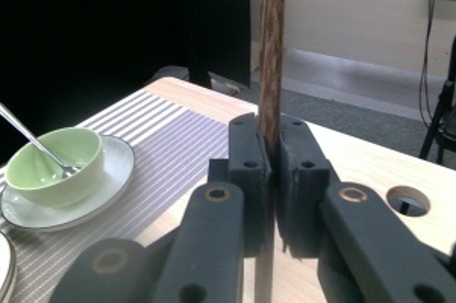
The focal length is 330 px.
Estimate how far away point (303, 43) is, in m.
1.754
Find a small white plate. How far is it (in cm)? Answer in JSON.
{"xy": [34, 215], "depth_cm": 43.0}
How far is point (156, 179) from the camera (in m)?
0.483
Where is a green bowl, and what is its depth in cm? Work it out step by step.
Pixel: (34, 178)
Endpoints: (6, 167), (102, 167)
Size in pixels = 102 - 6 = 96 px
Actual size ≈ 12.2 cm
Distance from the camera = focal length * actual size / size in pixels = 330 * 12.2 / 96 = 41.9 cm
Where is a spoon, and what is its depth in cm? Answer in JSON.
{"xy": [28, 134], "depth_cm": 47.2}
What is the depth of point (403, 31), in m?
1.400
